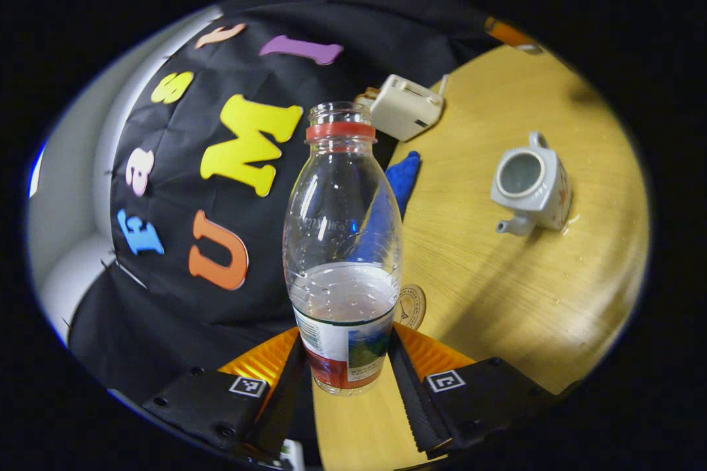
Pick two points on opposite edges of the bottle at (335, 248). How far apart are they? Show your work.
Physical size: about 5.5 cm
Opposite edges: (283, 248), (401, 248)
Apparent size = 401 - 283 = 118 px
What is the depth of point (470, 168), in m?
0.264
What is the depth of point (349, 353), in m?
0.097
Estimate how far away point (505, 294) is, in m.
0.150
